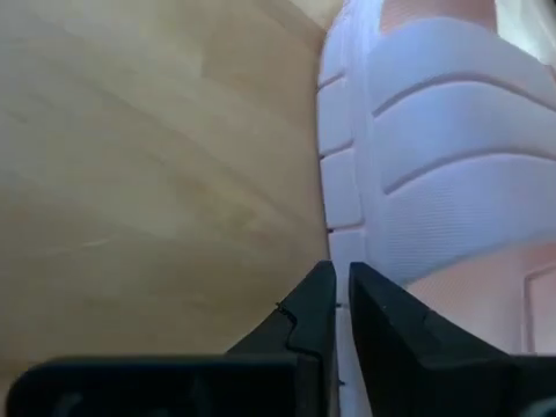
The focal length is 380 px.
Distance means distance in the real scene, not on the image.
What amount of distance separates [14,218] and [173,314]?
0.037 m

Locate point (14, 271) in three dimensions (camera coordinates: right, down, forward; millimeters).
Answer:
(-49, 12, 73)

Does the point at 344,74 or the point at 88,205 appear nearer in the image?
the point at 88,205

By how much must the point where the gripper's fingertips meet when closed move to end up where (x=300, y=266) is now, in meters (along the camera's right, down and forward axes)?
(-0.012, -0.002, 0.006)

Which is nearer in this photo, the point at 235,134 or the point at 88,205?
the point at 88,205

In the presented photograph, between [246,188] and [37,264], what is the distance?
0.051 m

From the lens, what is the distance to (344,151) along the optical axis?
117 millimetres

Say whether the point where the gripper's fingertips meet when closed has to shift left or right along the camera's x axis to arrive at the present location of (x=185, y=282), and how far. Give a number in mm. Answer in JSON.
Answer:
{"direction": "left", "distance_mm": 41}

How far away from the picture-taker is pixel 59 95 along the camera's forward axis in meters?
0.081

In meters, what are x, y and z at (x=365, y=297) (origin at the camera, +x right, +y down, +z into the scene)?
(0.020, 0.020, 0.082)

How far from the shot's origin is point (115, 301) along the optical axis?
0.271 ft

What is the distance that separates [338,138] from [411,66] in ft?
0.100

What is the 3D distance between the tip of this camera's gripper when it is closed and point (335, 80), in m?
0.064

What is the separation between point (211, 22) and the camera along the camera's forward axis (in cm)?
10.4

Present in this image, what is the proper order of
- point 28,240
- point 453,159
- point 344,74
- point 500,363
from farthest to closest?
point 344,74
point 453,159
point 28,240
point 500,363

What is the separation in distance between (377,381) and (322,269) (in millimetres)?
31

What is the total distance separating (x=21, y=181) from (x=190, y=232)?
3.5cm

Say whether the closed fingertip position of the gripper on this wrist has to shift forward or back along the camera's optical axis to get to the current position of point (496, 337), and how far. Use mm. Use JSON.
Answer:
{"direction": "forward", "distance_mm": 31}

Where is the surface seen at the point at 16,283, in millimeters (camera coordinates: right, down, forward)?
(-48, 14, 73)

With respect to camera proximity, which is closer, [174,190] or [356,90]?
[174,190]

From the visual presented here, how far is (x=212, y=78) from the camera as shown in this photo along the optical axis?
0.103 meters

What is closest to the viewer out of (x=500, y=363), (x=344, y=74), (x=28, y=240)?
(x=500, y=363)

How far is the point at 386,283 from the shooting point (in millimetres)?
87

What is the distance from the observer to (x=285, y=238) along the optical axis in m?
0.112

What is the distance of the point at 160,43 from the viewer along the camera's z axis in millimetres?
95

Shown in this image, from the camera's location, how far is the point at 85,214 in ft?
0.266
